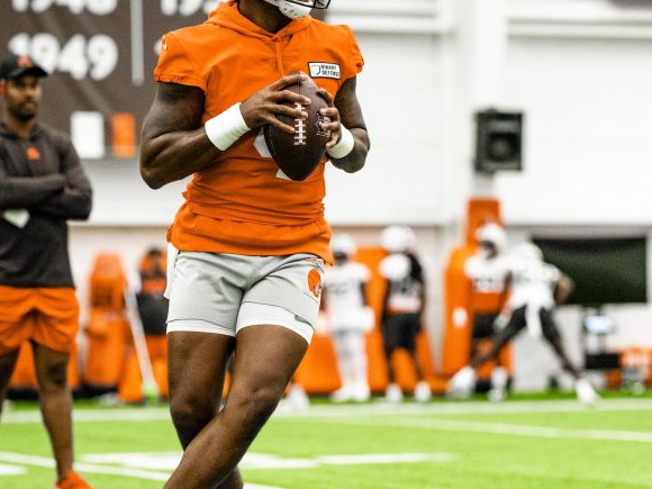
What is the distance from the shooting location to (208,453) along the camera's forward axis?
199 inches

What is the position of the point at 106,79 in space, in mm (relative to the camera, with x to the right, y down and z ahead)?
(-2891, -2179, 23099)

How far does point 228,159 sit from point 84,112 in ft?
59.3

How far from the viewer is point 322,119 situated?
5008mm

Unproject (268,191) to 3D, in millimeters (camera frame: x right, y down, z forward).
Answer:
(-173, -158, 5214)

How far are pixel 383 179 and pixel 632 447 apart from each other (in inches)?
492

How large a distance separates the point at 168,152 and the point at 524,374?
65.5 feet

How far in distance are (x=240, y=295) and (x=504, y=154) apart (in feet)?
58.6

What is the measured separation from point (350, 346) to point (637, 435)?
26.2 ft

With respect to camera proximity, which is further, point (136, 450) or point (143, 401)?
point (143, 401)

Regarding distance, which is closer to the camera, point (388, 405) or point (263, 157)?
point (263, 157)

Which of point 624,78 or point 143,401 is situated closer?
point 143,401

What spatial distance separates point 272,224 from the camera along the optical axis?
522 centimetres

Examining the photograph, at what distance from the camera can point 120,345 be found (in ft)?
73.1

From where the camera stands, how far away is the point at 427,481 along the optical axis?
9798 millimetres

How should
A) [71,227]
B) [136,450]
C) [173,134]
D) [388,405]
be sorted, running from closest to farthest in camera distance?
[173,134], [136,450], [388,405], [71,227]

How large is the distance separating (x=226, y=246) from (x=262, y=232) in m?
0.12

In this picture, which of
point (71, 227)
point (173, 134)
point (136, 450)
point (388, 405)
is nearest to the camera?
point (173, 134)

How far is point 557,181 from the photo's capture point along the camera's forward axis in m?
24.9

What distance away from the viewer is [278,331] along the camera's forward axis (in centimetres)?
513

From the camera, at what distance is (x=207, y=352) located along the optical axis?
5168 millimetres

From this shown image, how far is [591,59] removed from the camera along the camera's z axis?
25036 millimetres

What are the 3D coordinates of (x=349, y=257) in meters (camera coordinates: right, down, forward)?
(0.29, 0.17, 21.57)
